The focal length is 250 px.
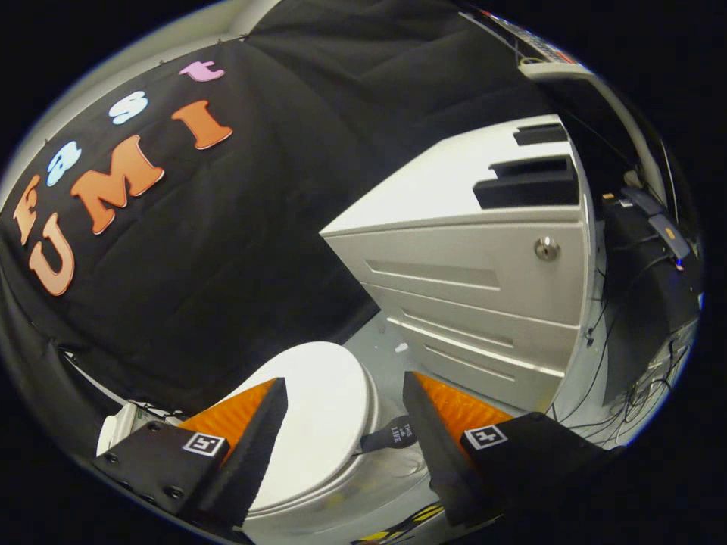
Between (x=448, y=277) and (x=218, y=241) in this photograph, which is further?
(x=218, y=241)

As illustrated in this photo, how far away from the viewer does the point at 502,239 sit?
0.592 ft

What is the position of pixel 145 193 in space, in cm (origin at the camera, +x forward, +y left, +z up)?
(63.7, 83.9, 37.5)

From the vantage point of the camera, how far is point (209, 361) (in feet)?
3.056

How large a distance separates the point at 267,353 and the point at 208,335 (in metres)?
0.310

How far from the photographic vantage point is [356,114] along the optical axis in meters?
0.913

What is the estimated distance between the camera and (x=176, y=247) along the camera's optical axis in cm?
76.4

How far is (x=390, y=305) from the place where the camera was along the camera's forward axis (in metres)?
0.425

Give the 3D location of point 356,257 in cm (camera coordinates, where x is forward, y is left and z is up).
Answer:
(37.4, 1.1, 2.6)

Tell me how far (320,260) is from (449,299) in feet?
2.885

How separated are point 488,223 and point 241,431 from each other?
0.736 feet

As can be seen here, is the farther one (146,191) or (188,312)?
(188,312)

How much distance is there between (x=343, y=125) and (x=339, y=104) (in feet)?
0.433

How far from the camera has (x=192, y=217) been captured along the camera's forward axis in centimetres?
77.8

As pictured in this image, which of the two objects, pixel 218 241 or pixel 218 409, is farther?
pixel 218 241

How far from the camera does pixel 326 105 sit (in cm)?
92.7

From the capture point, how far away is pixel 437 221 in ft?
0.711
